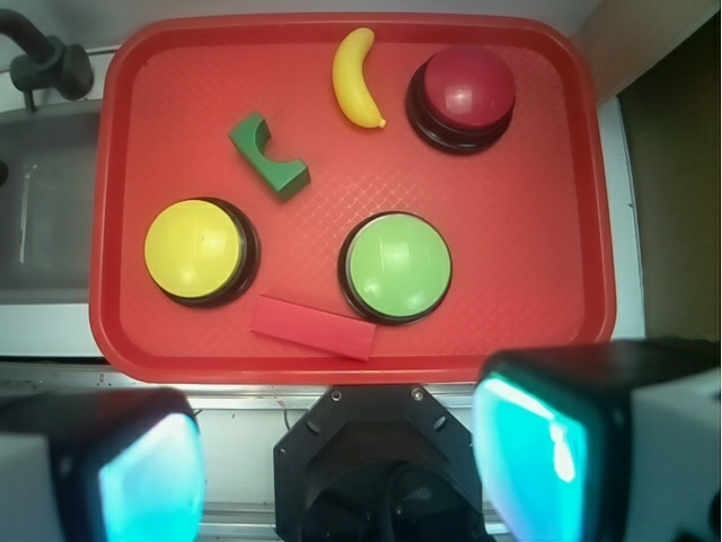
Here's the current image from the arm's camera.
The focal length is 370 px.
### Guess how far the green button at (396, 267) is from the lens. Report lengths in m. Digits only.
0.263

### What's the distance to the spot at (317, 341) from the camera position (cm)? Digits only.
27.9

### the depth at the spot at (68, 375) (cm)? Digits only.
28.9

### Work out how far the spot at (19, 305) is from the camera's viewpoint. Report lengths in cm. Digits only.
29.2

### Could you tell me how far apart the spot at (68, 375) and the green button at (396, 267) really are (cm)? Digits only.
27.7

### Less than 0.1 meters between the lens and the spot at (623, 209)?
nope

